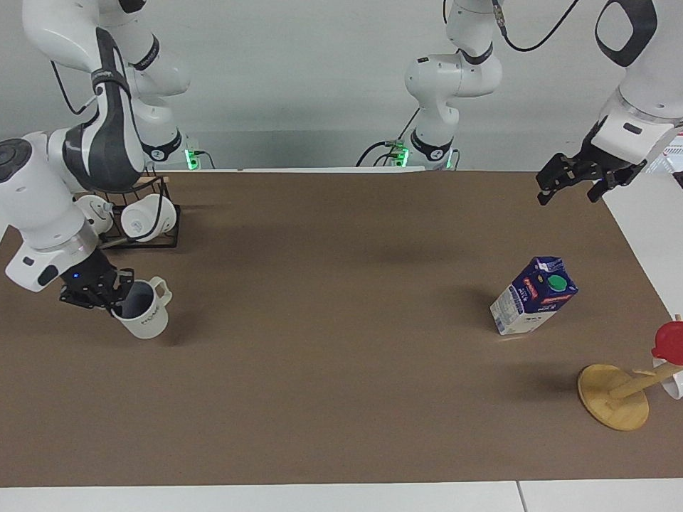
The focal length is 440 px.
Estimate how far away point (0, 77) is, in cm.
162.5
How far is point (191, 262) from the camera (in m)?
1.056
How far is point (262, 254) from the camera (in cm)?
107.4
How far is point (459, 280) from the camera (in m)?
1.038
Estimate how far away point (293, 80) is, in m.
1.697
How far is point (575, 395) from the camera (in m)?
0.886
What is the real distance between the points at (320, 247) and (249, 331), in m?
0.285
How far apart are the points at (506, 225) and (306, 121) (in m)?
1.016
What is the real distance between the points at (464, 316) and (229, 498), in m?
0.613
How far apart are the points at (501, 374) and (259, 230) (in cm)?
64.4
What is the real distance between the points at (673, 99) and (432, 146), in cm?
77.4
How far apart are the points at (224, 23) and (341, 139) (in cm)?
68.7
